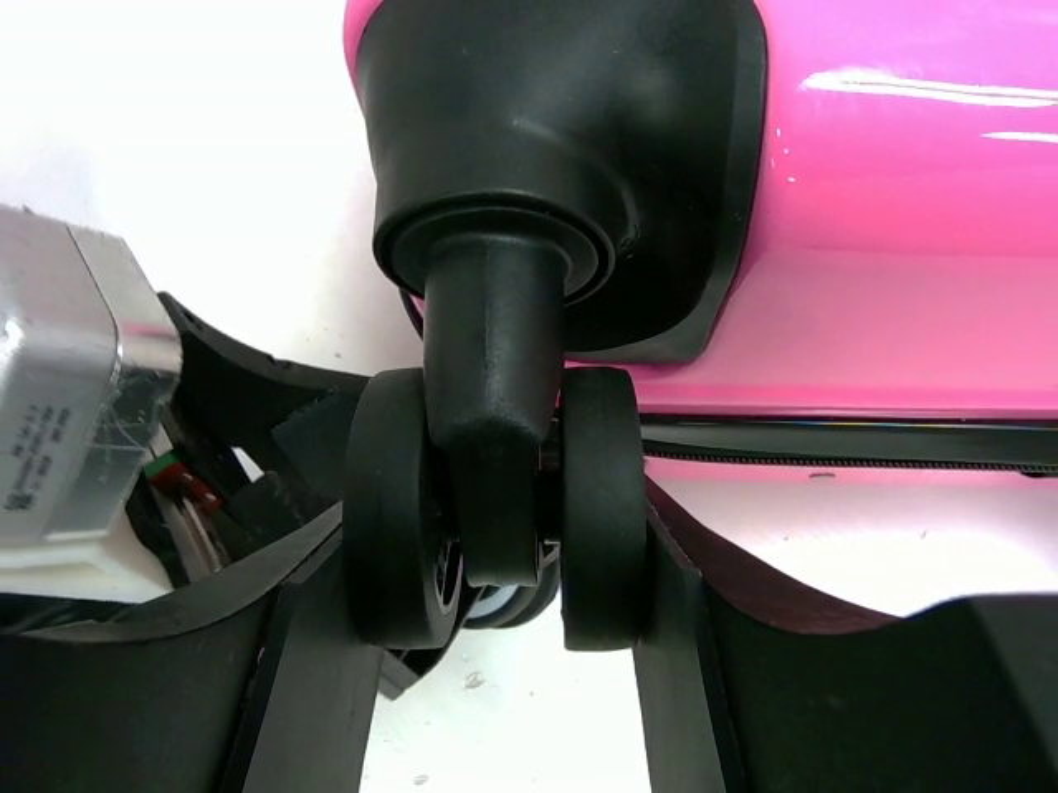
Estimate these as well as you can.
Width of the wheel located at 604,498 please. Answer: 1.3 centimetres
Length of the wheel located at 604,498 (longest side)? Answer: 4.7 centimetres
What's the camera's distance to the wheel located at 604,498? Answer: 10.2 centimetres
